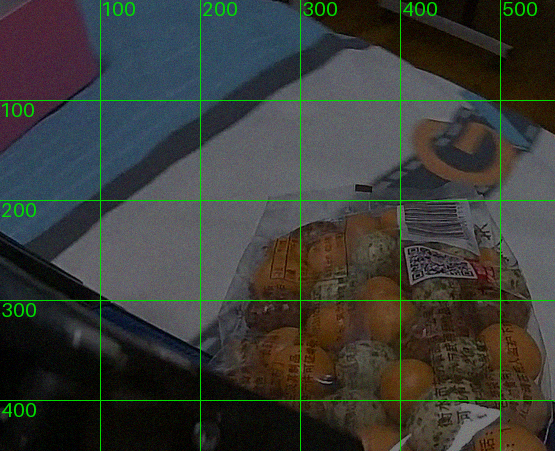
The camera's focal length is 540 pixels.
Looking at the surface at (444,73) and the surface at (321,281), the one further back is the surface at (444,73).
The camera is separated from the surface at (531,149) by 14.0 in.
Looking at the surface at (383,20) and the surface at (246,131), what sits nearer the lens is the surface at (246,131).
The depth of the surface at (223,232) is 12.7 in.
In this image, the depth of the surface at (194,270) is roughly 12.0 in.
